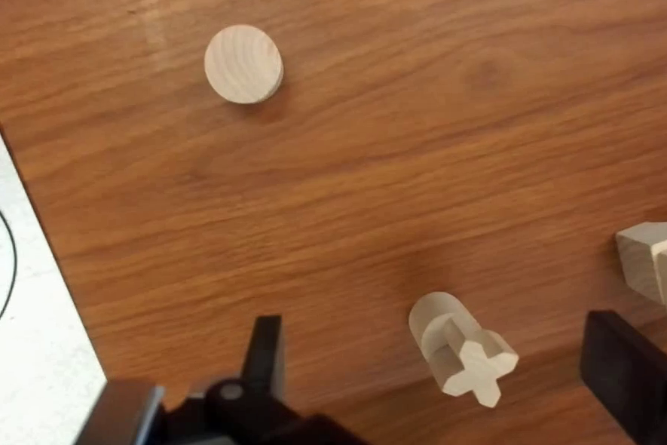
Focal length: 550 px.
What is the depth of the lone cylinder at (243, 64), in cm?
20.7
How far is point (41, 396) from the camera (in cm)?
110.4
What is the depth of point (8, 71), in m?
0.234
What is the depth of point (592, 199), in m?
0.262
